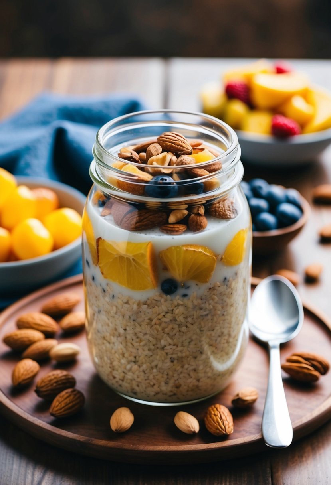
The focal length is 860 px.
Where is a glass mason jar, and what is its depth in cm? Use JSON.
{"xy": [165, 255], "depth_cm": 36.4}
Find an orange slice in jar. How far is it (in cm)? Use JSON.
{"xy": [128, 263], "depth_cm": 37.0}
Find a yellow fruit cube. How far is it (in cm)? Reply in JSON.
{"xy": [276, 89], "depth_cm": 60.5}
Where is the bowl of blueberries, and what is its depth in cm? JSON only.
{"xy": [274, 214], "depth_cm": 52.1}
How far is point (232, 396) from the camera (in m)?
0.405
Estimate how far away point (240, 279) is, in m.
0.391
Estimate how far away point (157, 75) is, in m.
0.743
